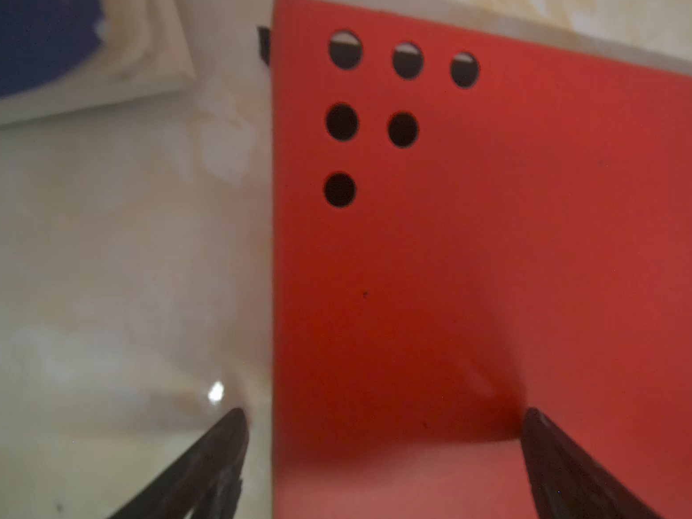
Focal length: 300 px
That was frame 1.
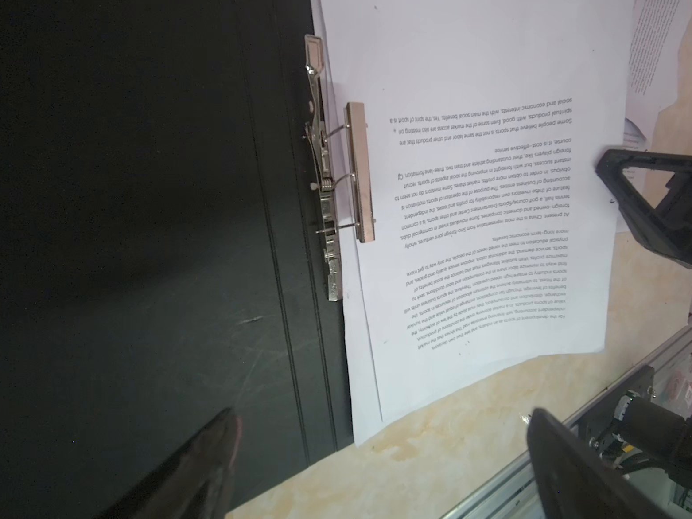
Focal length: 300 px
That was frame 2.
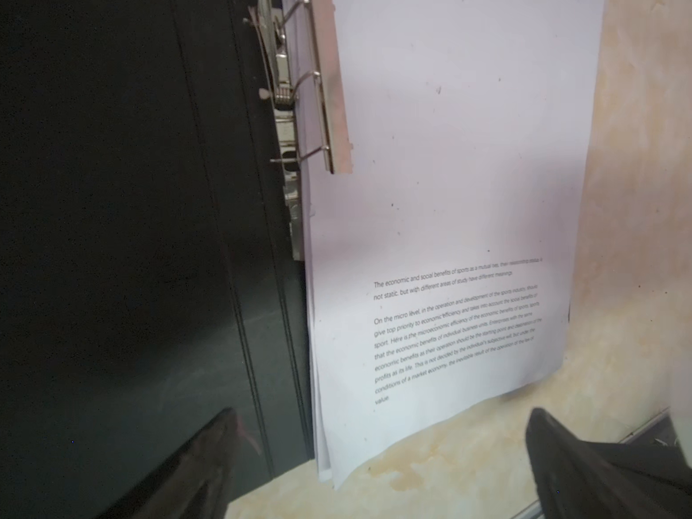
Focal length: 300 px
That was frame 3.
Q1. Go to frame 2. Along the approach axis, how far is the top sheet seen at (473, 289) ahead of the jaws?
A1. 0.146 meters

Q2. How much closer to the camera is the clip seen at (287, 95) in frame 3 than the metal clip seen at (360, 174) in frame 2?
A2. 0.035 meters

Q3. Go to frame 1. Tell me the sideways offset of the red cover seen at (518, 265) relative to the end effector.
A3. 0.045 meters to the right

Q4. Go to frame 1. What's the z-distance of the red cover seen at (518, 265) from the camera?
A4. 0.096 meters

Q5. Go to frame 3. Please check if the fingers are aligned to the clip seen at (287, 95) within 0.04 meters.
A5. no

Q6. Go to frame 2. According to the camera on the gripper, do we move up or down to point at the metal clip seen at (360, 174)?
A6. up

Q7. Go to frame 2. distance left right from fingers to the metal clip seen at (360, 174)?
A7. 0.010 meters to the left

